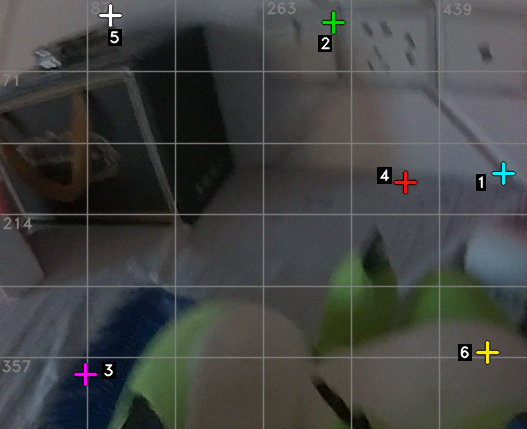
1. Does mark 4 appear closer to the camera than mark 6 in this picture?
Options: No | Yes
No
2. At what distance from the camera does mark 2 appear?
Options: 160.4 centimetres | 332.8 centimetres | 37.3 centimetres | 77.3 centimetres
37.3 centimetres
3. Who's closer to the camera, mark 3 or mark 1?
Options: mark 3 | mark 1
mark 3
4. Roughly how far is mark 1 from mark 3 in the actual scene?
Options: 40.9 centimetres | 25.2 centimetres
40.9 centimetres
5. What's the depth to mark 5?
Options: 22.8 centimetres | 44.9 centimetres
44.9 centimetres
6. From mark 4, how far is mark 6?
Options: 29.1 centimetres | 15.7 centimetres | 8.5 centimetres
29.1 centimetres
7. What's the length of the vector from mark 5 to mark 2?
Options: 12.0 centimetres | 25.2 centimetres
25.2 centimetres
